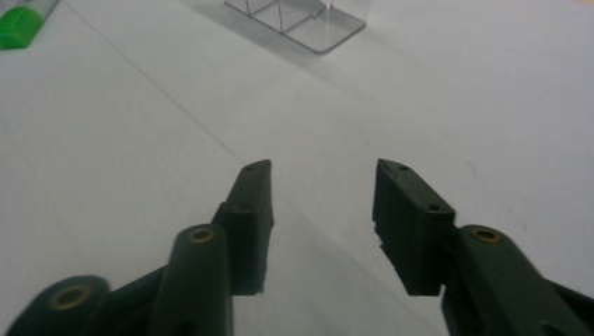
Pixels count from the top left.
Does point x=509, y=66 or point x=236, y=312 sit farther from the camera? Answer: point x=509, y=66
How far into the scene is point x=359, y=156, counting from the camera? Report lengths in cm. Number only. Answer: 17.9
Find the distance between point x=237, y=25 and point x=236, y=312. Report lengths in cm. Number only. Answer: 22.5
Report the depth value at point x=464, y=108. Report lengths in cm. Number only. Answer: 19.7
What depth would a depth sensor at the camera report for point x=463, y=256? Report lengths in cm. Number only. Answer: 6.5
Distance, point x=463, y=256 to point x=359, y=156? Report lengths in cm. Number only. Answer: 11.7
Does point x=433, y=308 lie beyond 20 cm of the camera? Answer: Nope.
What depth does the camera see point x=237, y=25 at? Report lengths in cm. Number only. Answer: 26.0
